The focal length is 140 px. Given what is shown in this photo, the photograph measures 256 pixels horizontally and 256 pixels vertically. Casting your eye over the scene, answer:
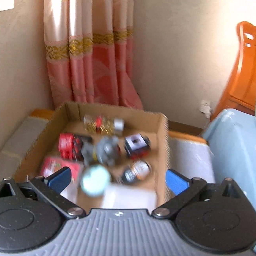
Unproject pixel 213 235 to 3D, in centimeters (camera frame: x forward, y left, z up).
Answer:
(3.5, -3.1, -3.7)

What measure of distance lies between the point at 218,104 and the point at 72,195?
3.520 feet

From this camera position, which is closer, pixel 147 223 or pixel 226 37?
pixel 147 223

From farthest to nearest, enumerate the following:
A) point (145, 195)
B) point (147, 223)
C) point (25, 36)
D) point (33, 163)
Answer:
point (25, 36) → point (33, 163) → point (145, 195) → point (147, 223)

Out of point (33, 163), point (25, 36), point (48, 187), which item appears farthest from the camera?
point (25, 36)

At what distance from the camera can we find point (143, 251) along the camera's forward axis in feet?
0.107

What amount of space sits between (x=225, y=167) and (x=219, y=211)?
31.63 inches

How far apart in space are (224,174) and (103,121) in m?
0.716

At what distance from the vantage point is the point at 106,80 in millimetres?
636

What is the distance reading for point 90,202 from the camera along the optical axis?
0.233m

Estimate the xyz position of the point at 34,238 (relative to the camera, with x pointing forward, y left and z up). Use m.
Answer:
(0.031, 0.031, -0.037)

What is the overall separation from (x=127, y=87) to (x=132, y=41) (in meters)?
0.278

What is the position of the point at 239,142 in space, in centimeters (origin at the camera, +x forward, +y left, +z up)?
(59.4, -57.7, -6.7)

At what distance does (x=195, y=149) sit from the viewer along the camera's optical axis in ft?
1.193

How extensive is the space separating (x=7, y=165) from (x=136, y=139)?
317 millimetres

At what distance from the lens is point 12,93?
1.039ft

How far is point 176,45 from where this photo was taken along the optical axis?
2.605 ft

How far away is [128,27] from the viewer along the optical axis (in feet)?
2.090

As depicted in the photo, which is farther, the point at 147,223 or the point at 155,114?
the point at 155,114

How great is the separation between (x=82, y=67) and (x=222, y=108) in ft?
2.899

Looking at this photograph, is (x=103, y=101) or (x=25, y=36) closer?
(x=25, y=36)

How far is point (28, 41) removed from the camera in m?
0.311

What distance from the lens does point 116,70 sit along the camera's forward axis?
612mm
